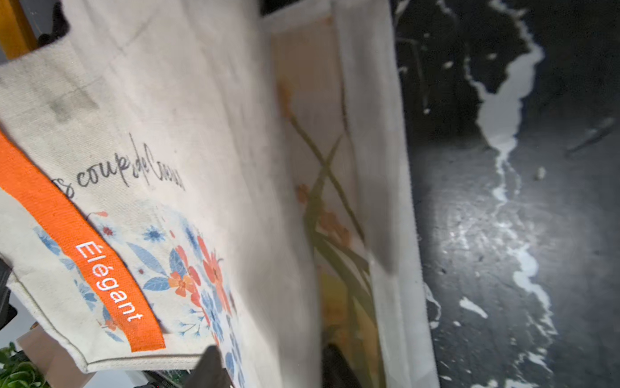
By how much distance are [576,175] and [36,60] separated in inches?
8.93

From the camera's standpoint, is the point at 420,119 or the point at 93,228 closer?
the point at 420,119

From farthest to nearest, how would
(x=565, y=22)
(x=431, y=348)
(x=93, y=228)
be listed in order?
(x=93, y=228) > (x=431, y=348) > (x=565, y=22)

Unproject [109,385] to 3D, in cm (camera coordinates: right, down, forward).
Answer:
(-51.5, 45.7, 71.2)

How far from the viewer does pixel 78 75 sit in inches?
5.39

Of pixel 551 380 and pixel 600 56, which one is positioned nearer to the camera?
pixel 600 56

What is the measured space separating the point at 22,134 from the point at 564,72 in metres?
0.245

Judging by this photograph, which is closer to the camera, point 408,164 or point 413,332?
point 408,164

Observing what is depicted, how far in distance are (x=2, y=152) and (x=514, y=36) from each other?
0.258 m

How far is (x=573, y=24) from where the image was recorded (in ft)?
0.280

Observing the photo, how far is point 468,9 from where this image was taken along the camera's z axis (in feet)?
0.303

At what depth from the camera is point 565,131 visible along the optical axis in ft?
0.316

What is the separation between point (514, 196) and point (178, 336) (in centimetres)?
27.6

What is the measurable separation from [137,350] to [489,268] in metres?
0.317

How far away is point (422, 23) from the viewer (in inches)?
3.88

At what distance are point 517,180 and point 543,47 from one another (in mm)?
38

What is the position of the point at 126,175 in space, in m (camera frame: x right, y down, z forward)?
(-0.112, -0.011, 0.169)

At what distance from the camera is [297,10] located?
108 mm

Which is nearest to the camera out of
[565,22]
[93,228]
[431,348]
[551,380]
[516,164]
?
[565,22]

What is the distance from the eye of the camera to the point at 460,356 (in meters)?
0.153

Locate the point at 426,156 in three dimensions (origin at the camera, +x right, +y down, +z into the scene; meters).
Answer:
(0.042, -0.013, 0.117)

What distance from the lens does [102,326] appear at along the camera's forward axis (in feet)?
0.889

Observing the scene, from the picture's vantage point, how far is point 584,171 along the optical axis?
99 mm
